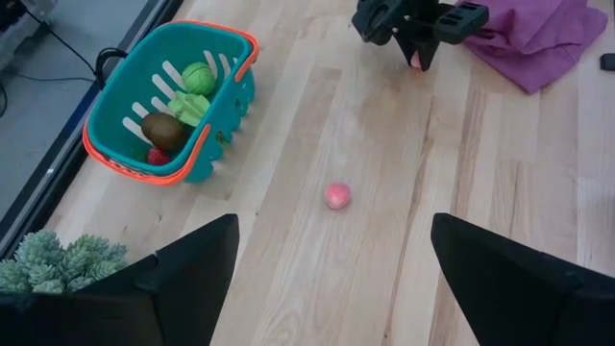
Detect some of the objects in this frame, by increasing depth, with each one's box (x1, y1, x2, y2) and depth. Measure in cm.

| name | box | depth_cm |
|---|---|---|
| green succulent plant | [0, 231, 127, 293] | 28.8 |
| black plastic part | [352, 0, 488, 71] | 37.5 |
| purple cloth | [465, 0, 607, 93] | 41.3 |
| brown kiwi | [141, 112, 187, 151] | 42.8 |
| red strawberry | [147, 147, 170, 165] | 43.7 |
| light green toy vegetable | [168, 91, 210, 127] | 43.9 |
| teal plastic basket | [84, 21, 258, 185] | 44.5 |
| light green toy vegetable | [182, 62, 216, 96] | 46.5 |

